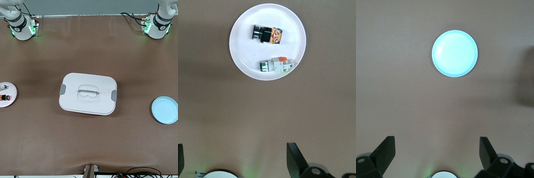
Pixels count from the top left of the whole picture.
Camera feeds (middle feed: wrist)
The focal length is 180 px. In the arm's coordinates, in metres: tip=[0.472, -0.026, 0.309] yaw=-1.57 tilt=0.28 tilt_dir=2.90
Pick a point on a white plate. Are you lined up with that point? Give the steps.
White plate: pixel (252, 57)
Going straight down, the gripper lands at: (249, 60)
Error right in the image ≈ 0.008 m
Error up in the image ≈ 0.008 m
Image right, in the arm's axes = (cos(yaw), sin(yaw)) = (cos(-1.57), sin(-1.57)) = (0.001, -1.000)
Image up, in the arm's axes = (-sin(yaw), cos(yaw)) = (1.000, 0.001)
Move = error right × image right + error up × image up = 0.008 × (0.001, -1.000) + 0.008 × (1.000, 0.001) = (0.008, -0.008) m
Target = tip + move = (0.472, -0.026) + (0.008, -0.008) = (0.480, -0.034) m
Length of the move = √(0.008² + (-0.008)²) = 0.011 m
Lined up (within 0.02 m)? 0.011 < 0.02, so yes
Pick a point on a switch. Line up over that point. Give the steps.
Switch: pixel (267, 33)
Going straight down, the gripper lands at: (249, 60)
Error right in the image ≈ 0.043 m
Error up in the image ≈ 0.070 m
Image right, in the arm's axes = (cos(yaw), sin(yaw)) = (cos(-1.57), sin(-1.57)) = (0.001, -1.000)
Image up, in the arm's axes = (-sin(yaw), cos(yaw)) = (1.000, 0.001)
Move = error right × image right + error up × image up = 0.043 × (0.001, -1.000) + 0.070 × (1.000, 0.001) = (0.070, -0.043) m
Target = tip + move = (0.472, -0.026) + (0.070, -0.043) = (0.542, -0.069) m
Length of the move = √(0.070² + (-0.043)²) = 0.082 m
Lined up before moving (within 0.02 m)? 0.082 ≥ 0.02, so no
